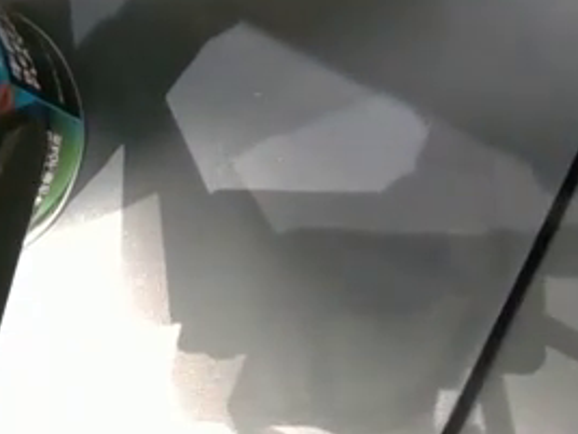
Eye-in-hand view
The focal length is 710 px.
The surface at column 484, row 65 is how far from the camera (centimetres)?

19.0 centimetres or so.

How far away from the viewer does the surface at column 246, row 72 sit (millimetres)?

Close to 188 millimetres.

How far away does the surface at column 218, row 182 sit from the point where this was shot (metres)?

Estimated at 0.185 metres.

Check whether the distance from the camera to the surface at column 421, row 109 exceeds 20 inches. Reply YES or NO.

NO

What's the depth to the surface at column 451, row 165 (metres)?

0.187 metres, roughly.

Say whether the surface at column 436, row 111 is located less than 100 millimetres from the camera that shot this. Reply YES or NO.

NO

